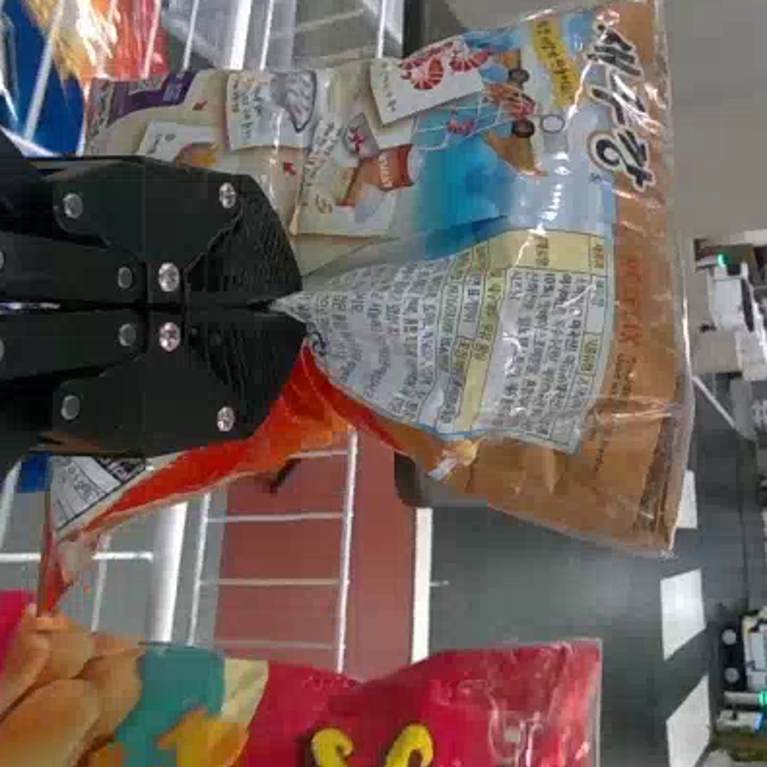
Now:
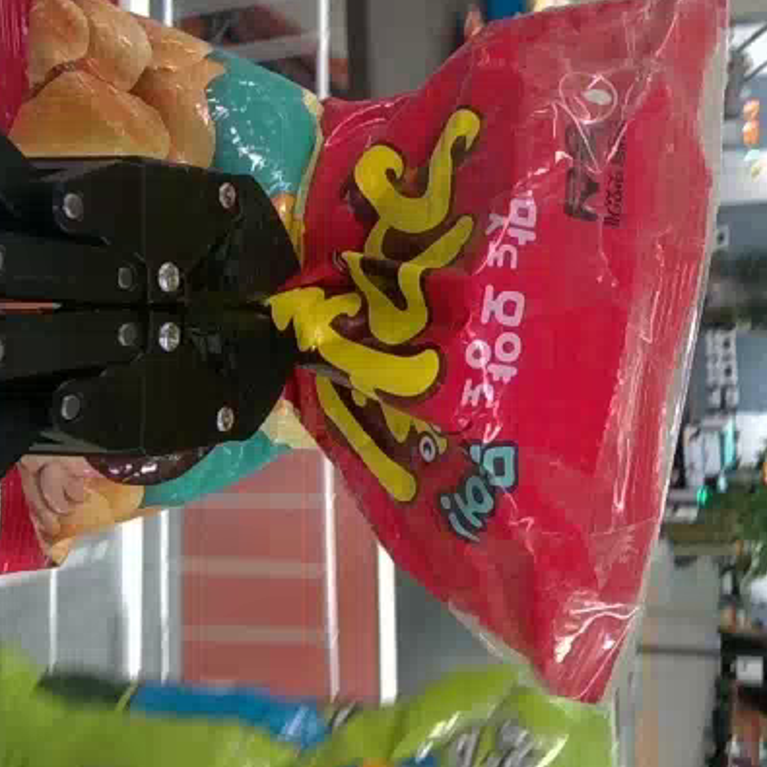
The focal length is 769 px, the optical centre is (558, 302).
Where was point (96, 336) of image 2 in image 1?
on the gripper
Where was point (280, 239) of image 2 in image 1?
on the gripper
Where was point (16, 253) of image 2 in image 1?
on the gripper
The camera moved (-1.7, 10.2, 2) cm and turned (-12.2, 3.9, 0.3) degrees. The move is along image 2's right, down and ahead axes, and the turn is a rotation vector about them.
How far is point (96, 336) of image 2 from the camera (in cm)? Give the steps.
In image 1: it moves with the camera, so can't triangulate
Estimated depth ~ 11.9 cm
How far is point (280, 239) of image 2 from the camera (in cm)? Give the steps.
In image 1: it moves with the camera, so can't triangulate
Estimated depth ~ 16.9 cm
